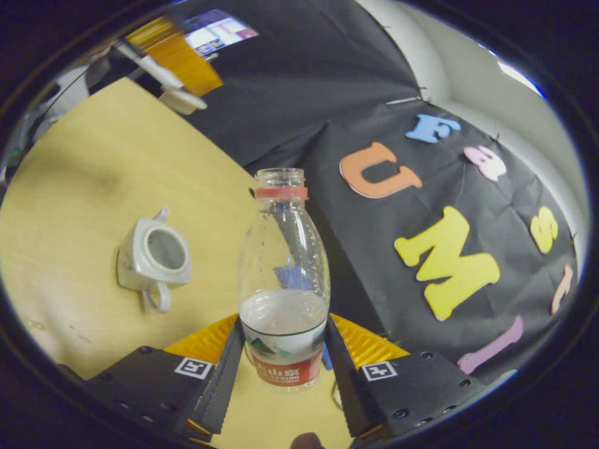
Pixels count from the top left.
The surface at (x=355, y=126) is how far from the camera?
[a] 1021 mm [b] 1807 mm
[a]

what depth is the surface at (x=385, y=282) at
[a] 276 mm [b] 587 mm
[b]

Is the surface at (x=240, y=135) more distant from the camera than 1100 mm?
[a] Yes [b] No
[b]

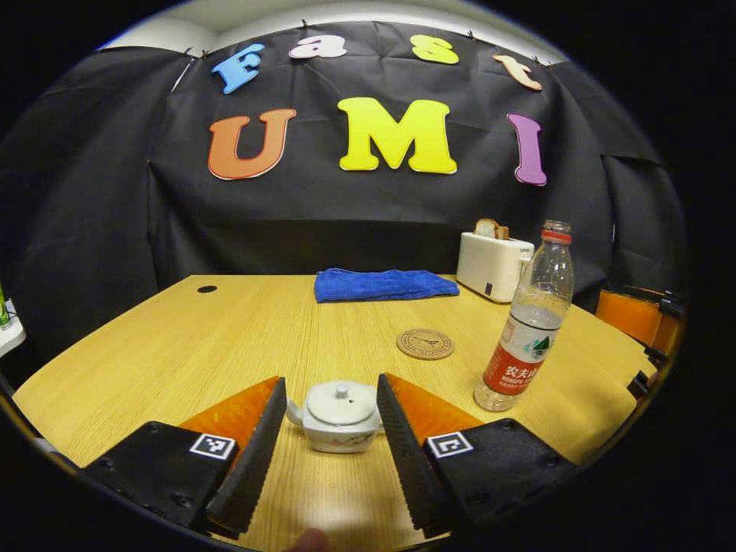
The round coaster at (x=425, y=343) is how far from the camera?
[a] 1499 mm [b] 717 mm [c] 343 mm [d] 3133 mm
[c]

what depth is the white toaster at (x=494, y=264) at
[a] 285 mm [b] 162 mm [c] 500 mm
[c]

Is the surface at (x=161, y=217) more distant from the camera than 400 mm?
[a] Yes [b] No
[a]

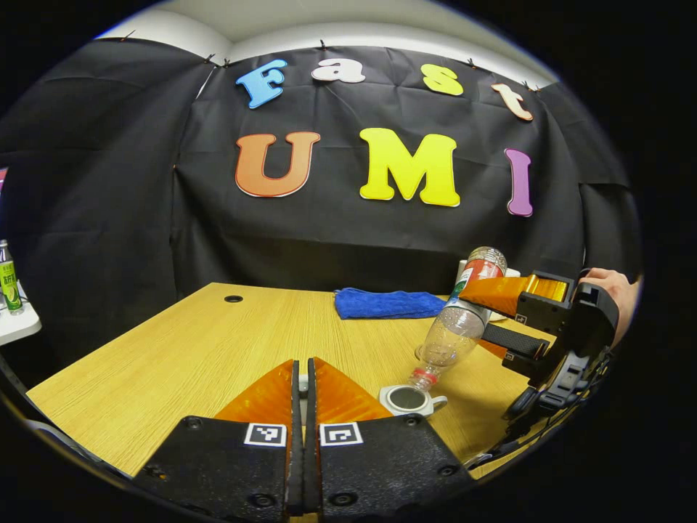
The surface at (x=343, y=265) is how far from the camera?
[a] 1721 mm [b] 716 mm [c] 1110 mm [d] 462 mm
[b]

what depth is the blue towel at (x=388, y=303) at
[a] 956 mm [b] 604 mm
[b]

Is the wooden table at (x=192, y=349) more distant from the camera than 500 mm?
[a] Yes [b] No
[b]

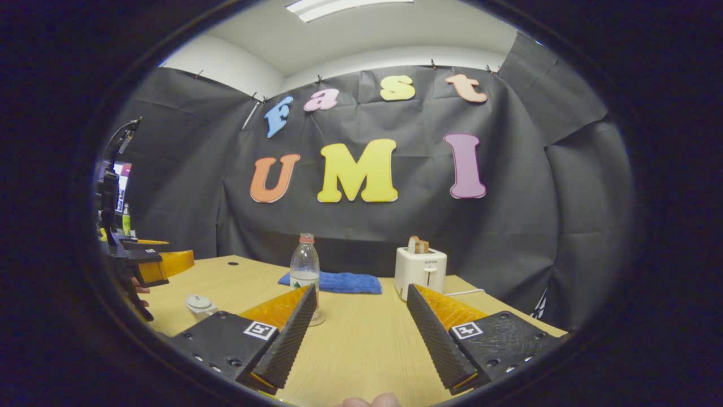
The surface at (x=488, y=143) is how far from the camera?
[a] 1422 mm [b] 416 mm [c] 627 mm [d] 944 mm
[c]

what depth is the bottle at (x=305, y=265) at
[a] 205 mm [b] 331 mm
[b]

Is the surface at (x=327, y=227) more distant from the camera than 340 mm?
[a] No [b] Yes
[b]

